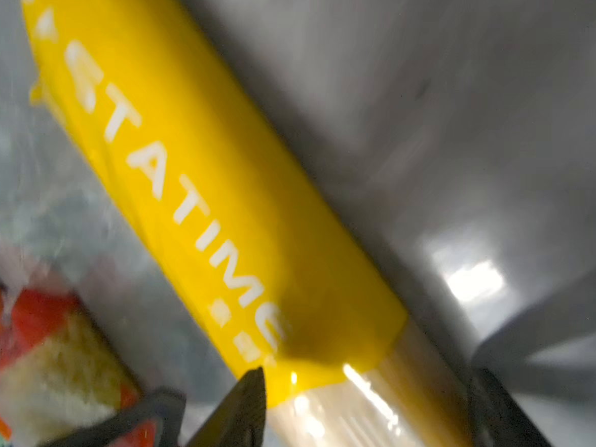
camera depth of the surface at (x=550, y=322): 7.5 cm
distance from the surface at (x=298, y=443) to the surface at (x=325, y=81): 10.0 cm
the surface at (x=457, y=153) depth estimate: 7.2 cm
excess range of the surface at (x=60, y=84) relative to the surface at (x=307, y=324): 2.4 cm
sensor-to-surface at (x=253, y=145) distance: 9.6 cm
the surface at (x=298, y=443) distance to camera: 11.1 cm
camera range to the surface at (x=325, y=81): 8.7 cm
